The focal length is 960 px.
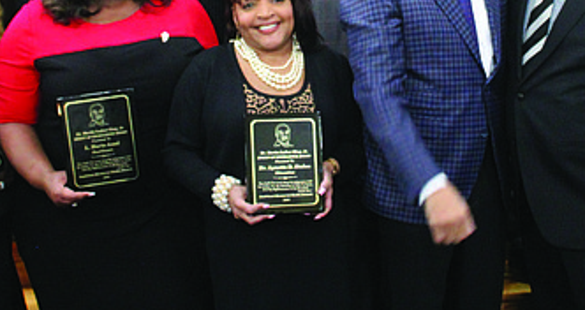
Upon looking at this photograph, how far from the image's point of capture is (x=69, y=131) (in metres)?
2.42

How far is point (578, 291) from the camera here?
2.36 meters

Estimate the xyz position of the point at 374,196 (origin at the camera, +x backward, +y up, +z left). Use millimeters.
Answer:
(-2455, -106, -209)

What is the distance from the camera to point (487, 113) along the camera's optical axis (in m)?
2.34

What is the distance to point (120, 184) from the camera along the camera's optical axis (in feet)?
8.15

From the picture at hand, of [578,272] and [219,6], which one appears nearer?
[578,272]

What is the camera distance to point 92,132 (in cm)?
243

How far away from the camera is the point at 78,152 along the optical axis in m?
2.44

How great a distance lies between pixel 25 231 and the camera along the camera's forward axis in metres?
2.71

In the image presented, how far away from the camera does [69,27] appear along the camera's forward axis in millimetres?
2606

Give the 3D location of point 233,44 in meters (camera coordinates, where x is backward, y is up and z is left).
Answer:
(-2.52, 0.28, 0.15)

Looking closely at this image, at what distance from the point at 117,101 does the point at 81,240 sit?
1.35 feet

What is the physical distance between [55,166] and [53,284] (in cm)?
31

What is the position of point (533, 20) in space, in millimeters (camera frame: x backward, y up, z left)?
(-2337, 335, -596)

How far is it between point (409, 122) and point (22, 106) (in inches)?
41.1

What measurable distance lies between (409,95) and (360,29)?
0.66 feet

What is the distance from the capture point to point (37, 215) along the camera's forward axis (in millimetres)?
2637

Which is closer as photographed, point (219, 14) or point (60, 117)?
point (60, 117)

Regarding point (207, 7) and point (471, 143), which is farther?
point (207, 7)

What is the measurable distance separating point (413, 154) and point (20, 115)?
108cm

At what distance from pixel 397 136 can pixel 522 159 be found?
349 mm
